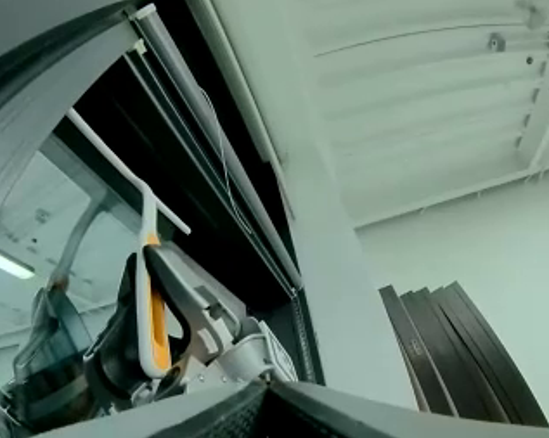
Need depth of the surface at x=129, y=310 from the camera.
17.8 cm
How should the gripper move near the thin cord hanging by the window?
Slowly, without snagging the cord.
What's the as-the-crow-flies distance from the surface at x=328, y=206 to the point at x=151, y=303?
96.7 cm
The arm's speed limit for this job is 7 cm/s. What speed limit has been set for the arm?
7 cm/s
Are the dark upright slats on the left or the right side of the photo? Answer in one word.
Right
What distance is the point at x=151, y=303 from the camera at?
17.9 cm
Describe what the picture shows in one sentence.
A tilted, low view looks up at a dark window with a rolled-up blind, a grey and orange gripper-like device in front of it, and a pale ceiling and wall to the right.
For this image, determine the depth of the surface at x=297, y=89.
111.3 cm
